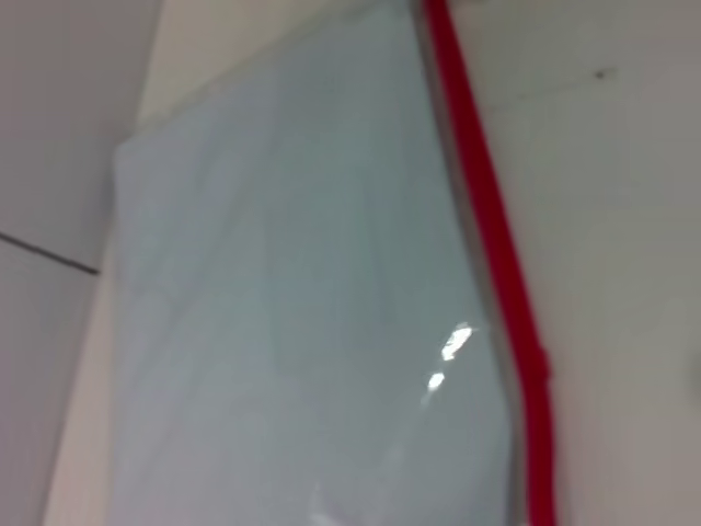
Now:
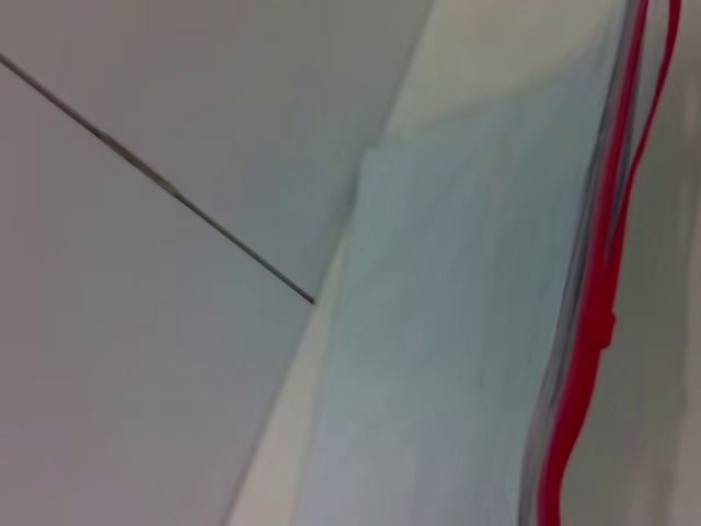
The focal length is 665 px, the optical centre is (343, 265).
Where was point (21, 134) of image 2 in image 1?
out of view
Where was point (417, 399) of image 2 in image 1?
[211, 346]
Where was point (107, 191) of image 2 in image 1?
out of view
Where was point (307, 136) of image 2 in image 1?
[49, 105]
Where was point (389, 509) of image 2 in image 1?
[200, 454]
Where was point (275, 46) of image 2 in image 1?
out of view
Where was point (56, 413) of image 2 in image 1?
out of view
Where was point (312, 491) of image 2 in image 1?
[132, 457]
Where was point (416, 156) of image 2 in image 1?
[174, 105]
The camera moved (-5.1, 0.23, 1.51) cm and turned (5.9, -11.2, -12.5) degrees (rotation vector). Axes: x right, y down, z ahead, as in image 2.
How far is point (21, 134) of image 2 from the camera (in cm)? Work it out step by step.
Match in image 1: out of view, so can't triangulate
Depth by eye: about 30.3 cm
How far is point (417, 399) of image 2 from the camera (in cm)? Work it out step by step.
Match in image 1: (211, 346)
Lens distortion: small
Without the rotation = (211, 346) rotated by (-5.9, 11.2, 12.5) degrees = (319, 397)
Shift in x = 319 - 417 = -98 px
Pixels from centre = 319 - 343 = -24 px
Depth = (focal length * move right - pixels from centre * move ahead) / shift = (665 * (-5.1) - (-24) * 1.51) / (-98) = (-3391.5 - (-36.24)) / (-98) = -3355.26 / (-98) = 34.2 cm
